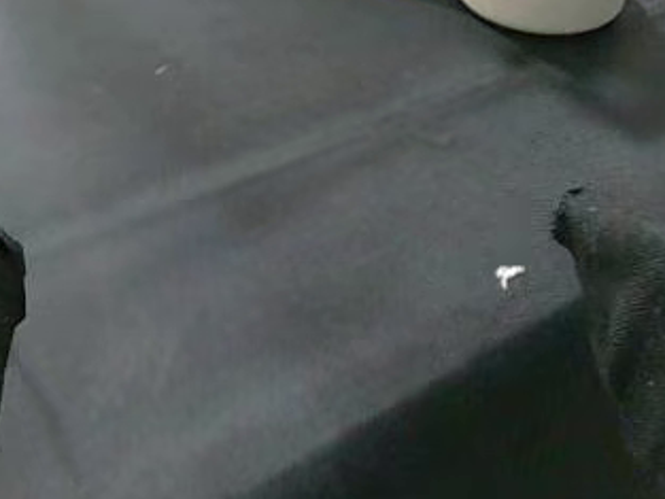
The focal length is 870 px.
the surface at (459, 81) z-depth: 240mm
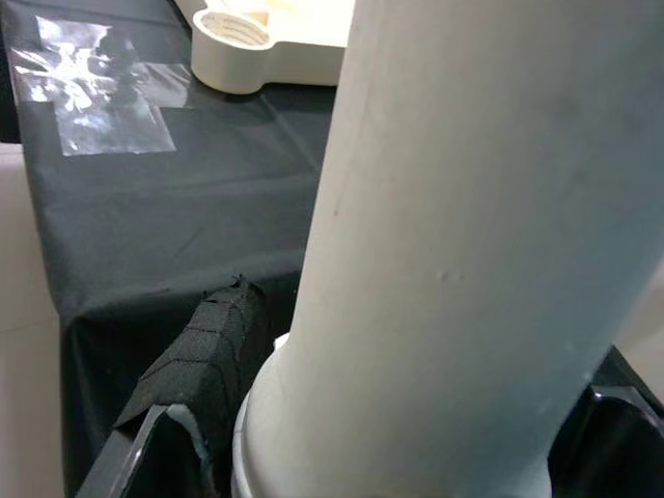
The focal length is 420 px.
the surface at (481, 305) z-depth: 52mm
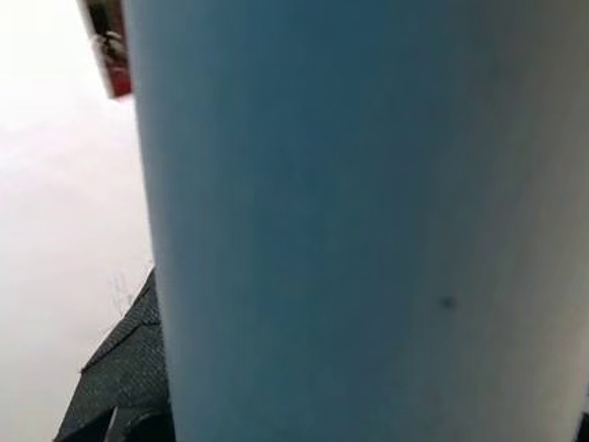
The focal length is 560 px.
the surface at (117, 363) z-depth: 74mm
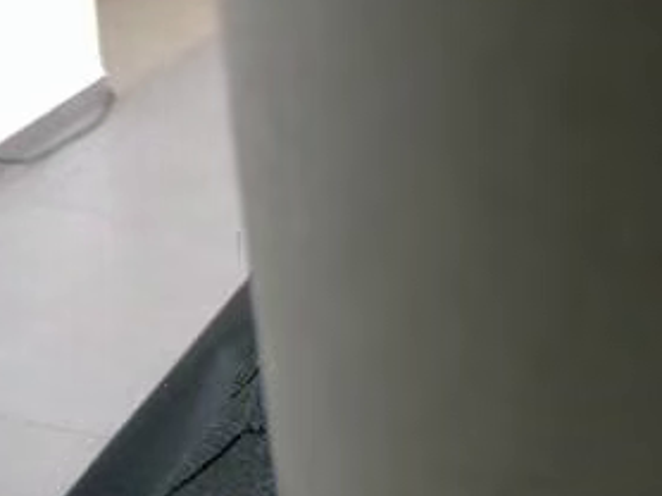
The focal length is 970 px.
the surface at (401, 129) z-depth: 52mm
